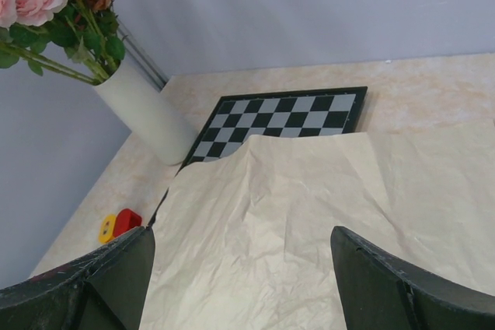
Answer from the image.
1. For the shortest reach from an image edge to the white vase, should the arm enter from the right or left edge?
Left.
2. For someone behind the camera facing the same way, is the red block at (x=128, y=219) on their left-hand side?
Yes.
